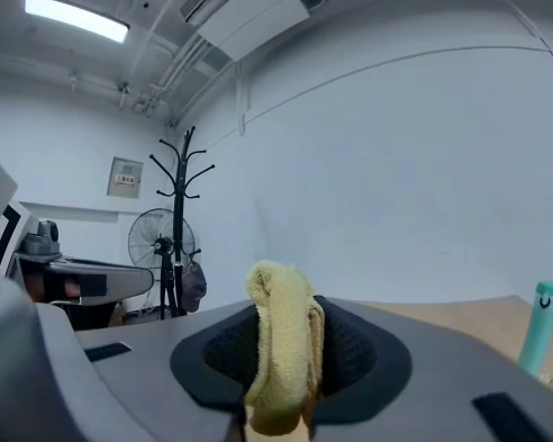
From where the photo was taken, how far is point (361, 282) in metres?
0.823

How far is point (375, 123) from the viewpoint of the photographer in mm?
796

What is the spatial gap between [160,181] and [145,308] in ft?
6.723

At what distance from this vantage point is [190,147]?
2269 mm

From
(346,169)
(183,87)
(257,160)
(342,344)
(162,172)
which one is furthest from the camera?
(162,172)

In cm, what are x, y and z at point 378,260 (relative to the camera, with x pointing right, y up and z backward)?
(51.7, -20.8, -77.9)

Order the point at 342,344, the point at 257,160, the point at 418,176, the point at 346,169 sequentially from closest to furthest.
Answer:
the point at 342,344
the point at 418,176
the point at 346,169
the point at 257,160

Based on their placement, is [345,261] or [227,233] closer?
[345,261]

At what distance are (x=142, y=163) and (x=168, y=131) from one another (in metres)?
0.777

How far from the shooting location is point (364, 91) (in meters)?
0.828

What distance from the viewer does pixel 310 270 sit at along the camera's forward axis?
1.019m

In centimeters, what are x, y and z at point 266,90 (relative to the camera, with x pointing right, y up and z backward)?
(-11.2, 123.3, -137.4)

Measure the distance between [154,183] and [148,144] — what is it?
2.261ft

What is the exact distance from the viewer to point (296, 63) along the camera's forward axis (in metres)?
1.180

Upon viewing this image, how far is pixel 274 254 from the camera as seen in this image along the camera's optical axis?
47.04 inches

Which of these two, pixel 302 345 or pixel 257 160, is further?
pixel 257 160

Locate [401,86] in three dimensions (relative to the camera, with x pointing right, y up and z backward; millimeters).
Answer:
(731, 802, -684)

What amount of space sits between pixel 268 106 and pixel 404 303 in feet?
5.700

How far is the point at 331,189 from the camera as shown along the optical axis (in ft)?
3.151

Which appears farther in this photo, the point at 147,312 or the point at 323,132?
the point at 147,312

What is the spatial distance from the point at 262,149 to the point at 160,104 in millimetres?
2355

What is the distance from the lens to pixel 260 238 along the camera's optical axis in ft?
4.231

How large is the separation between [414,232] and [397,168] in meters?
0.340
